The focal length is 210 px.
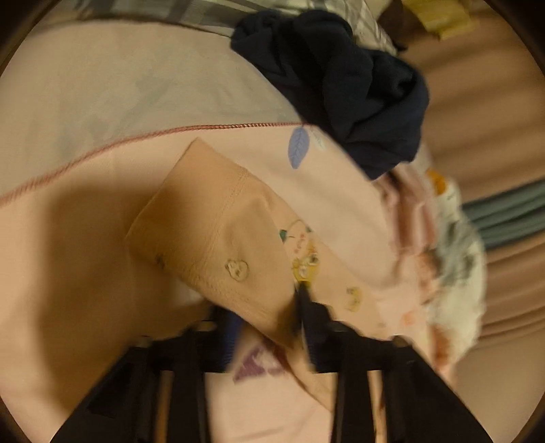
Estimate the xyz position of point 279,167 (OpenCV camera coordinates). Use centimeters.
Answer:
(0.6, -4.7, 14.5)

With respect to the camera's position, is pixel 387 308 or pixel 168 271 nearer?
pixel 168 271

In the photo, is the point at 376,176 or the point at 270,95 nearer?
the point at 270,95

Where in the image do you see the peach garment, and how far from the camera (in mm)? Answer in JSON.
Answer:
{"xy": [218, 238], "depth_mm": 99}

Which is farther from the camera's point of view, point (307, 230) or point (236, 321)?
point (307, 230)

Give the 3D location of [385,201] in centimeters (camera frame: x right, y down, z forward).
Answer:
(17.0, -4.9, 28.0)

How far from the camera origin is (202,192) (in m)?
0.10

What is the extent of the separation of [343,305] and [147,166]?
0.16 meters

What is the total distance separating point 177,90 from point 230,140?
5.3 cm

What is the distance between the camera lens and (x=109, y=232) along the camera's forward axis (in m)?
0.07

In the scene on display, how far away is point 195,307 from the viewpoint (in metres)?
0.09

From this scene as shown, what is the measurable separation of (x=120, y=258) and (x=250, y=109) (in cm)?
13.7

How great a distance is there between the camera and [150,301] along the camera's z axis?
75 mm

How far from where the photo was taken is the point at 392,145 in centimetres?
19.6

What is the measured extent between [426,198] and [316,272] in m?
0.35

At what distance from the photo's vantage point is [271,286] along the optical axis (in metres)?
0.11

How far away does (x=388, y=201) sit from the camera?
11.48 inches

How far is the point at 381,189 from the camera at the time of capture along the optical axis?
0.931 feet
